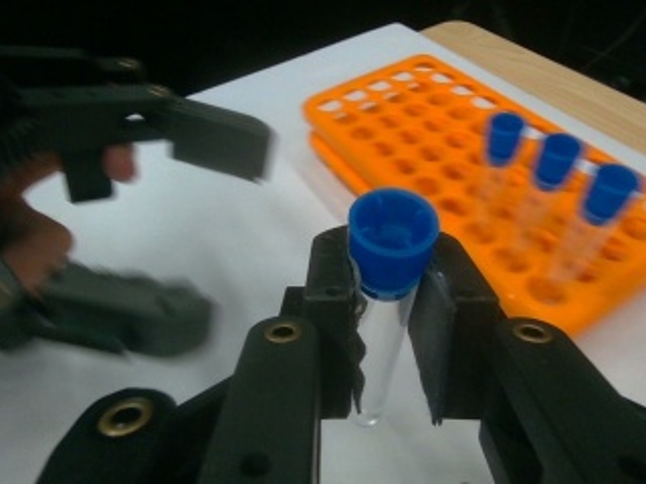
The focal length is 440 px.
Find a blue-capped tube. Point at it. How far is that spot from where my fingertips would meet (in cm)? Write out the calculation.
Where the fingertips would meet: pixel (373, 266), depth ≈ 11.2 cm
Blue-capped tube: pixel (614, 186), depth ≈ 14.8 cm
Forward = object depth - fingertip depth = 14.8 - 11.2 = 3.6 cm
Right of the fingertips ≈ 8.5 cm
Down from the fingertips ≈ -2.5 cm
Total distance = √(forward² + right² + down²) = √(3.6² + 8.5² + (-2.5)²) = 9.6 cm
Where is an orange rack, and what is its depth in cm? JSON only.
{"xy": [400, 119], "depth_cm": 30.6}
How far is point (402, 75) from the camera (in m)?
0.357
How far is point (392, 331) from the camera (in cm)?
9.4
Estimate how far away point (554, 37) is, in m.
1.378
